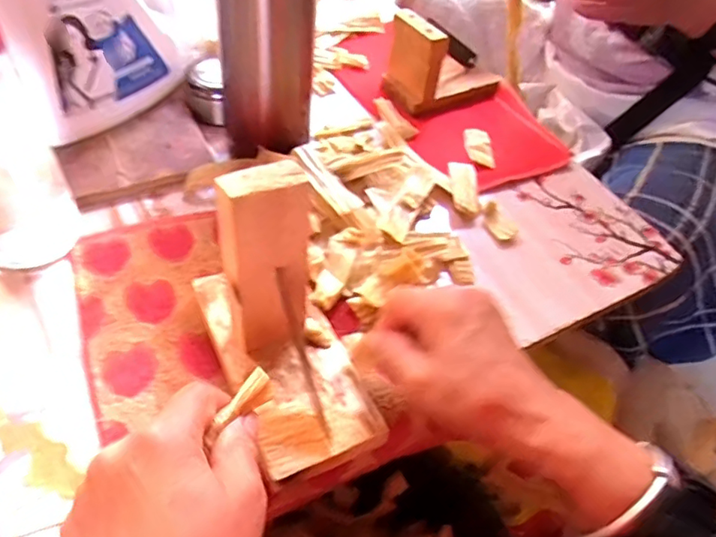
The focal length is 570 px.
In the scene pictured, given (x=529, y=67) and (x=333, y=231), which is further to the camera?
(x=529, y=67)

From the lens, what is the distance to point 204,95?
1.662ft

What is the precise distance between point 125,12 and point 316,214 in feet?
0.690

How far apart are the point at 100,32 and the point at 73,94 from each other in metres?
0.051

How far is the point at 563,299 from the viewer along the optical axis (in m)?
0.434

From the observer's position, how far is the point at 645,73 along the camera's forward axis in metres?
0.654

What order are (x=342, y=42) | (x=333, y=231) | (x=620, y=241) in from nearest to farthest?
1. (x=333, y=231)
2. (x=620, y=241)
3. (x=342, y=42)

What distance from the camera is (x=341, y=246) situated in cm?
41.4

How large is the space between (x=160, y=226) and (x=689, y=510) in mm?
374

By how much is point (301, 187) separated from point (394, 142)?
237mm

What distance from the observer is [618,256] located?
0.467m

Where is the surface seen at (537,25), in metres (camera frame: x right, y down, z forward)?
(0.260, -0.353, 0.826)

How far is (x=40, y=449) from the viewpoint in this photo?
0.319 meters

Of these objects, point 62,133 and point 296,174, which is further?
point 62,133

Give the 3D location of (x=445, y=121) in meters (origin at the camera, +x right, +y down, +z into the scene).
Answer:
(0.082, -0.138, 0.536)

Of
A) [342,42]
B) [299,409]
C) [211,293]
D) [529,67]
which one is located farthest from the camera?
[529,67]

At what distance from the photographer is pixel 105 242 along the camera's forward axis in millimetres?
411

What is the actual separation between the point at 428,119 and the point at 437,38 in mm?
71

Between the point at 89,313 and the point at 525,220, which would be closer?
the point at 89,313

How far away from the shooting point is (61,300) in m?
0.382

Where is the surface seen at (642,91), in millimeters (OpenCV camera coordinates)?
(345, -215, 690)

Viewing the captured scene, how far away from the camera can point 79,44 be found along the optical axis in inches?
16.31

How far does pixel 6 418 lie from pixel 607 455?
0.328m
